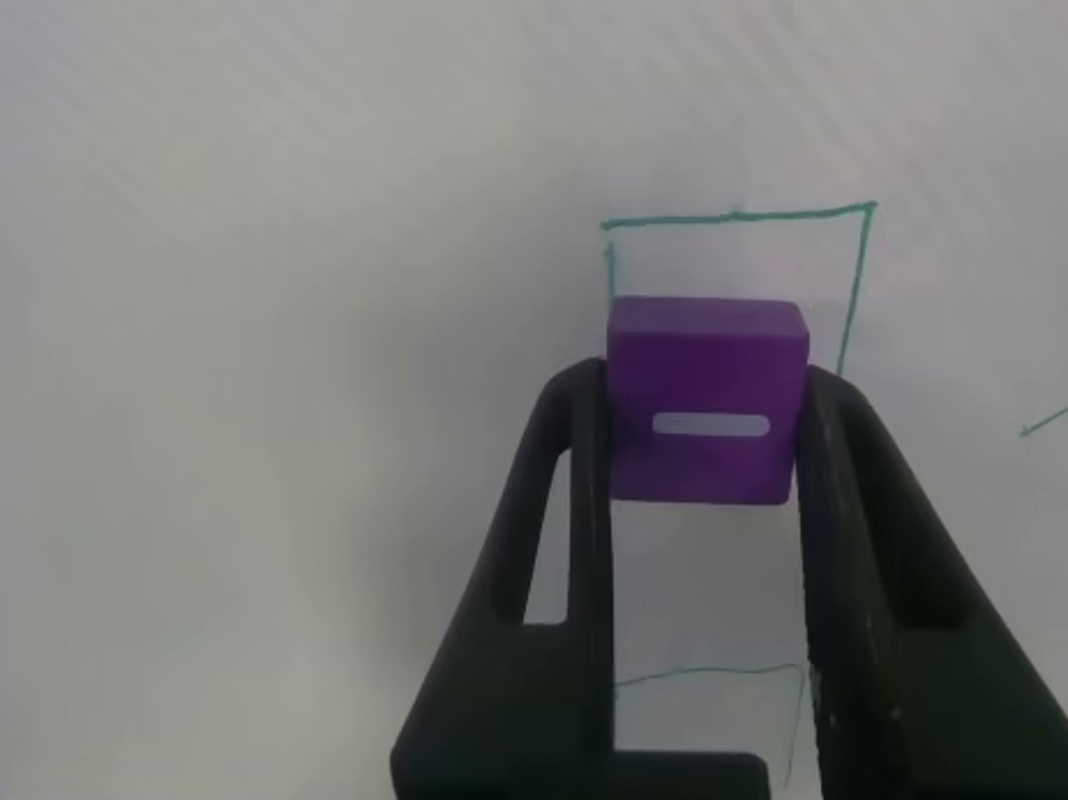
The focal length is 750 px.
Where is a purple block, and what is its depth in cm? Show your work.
Location: (704, 356)
Endpoints: (703, 500), (709, 300)
Apparent size = sqrt((709 - 703)**2 + (500 - 300)**2) = 200 px
True size ~ 3.1 cm
Distance = focal length * true size / apparent size = 750 * 3.1 / 200 = 11.6 cm
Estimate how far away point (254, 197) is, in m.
0.127
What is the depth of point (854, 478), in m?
0.099
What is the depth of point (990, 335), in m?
0.141
